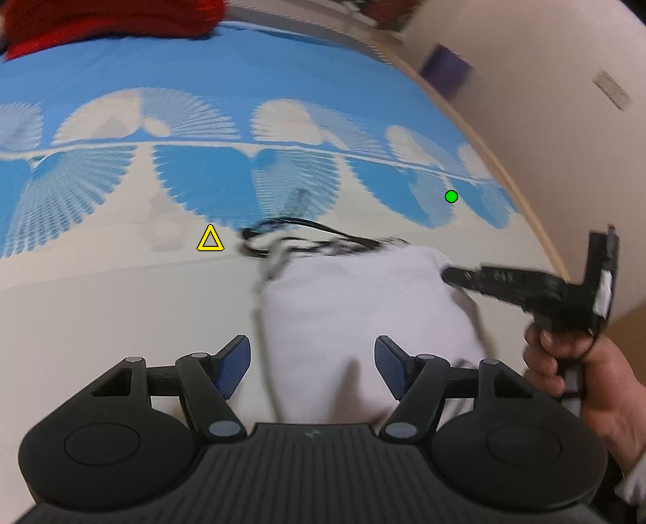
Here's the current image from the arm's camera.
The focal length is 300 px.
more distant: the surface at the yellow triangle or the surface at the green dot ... the surface at the green dot
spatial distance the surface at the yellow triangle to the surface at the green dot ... 508 millimeters
